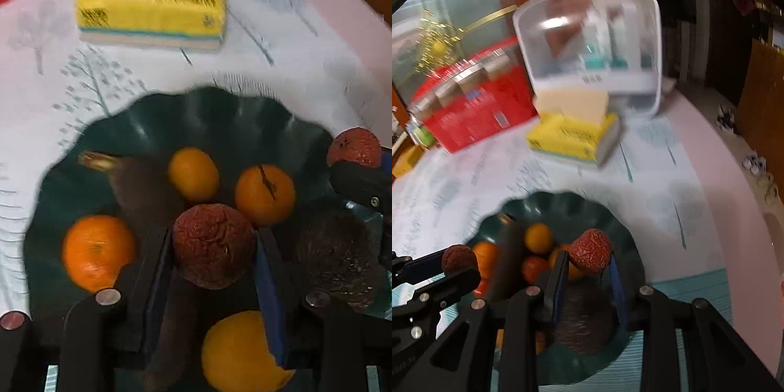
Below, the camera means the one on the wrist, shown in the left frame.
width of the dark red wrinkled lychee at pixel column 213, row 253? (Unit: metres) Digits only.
0.028
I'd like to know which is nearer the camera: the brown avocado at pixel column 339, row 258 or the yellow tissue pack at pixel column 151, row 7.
brown avocado
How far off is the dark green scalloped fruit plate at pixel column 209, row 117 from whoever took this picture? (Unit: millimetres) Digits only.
231
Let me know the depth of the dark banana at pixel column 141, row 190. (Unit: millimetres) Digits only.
182
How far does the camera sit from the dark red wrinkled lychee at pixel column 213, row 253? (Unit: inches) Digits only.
4.0
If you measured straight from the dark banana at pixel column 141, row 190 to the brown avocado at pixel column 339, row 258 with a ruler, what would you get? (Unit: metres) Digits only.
0.117
